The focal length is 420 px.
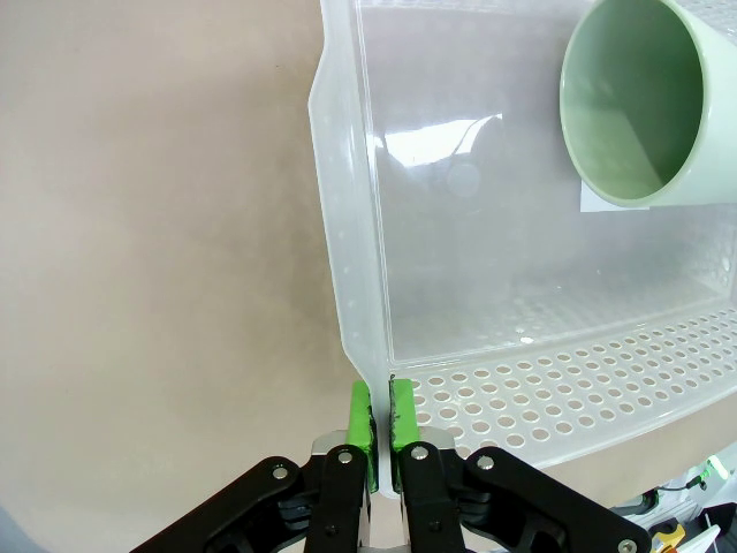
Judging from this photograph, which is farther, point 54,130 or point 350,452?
point 54,130

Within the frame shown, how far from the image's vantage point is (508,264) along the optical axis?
0.195m

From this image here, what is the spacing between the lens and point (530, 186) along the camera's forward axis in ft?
0.593

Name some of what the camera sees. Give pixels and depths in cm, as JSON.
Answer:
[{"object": "thin wall", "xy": [346, 230], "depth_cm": 10.8}]

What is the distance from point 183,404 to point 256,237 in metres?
0.105

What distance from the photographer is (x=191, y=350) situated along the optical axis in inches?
7.74

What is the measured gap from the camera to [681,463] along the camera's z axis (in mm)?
292

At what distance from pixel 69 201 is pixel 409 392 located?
17.6cm

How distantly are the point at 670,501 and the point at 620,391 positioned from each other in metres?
0.712

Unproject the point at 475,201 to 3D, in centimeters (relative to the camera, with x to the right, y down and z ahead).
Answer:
(4.8, -3.7, 18.1)

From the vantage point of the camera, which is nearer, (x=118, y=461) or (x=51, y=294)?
(x=51, y=294)

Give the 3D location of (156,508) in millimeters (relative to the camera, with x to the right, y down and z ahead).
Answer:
(-151, 160, 239)

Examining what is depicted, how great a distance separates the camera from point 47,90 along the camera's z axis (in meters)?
0.141

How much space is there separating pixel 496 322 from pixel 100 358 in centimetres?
21.3

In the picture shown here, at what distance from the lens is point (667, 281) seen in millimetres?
210

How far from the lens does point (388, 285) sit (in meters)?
0.192

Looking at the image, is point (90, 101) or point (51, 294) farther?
point (51, 294)

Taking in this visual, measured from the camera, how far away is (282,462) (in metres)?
0.099
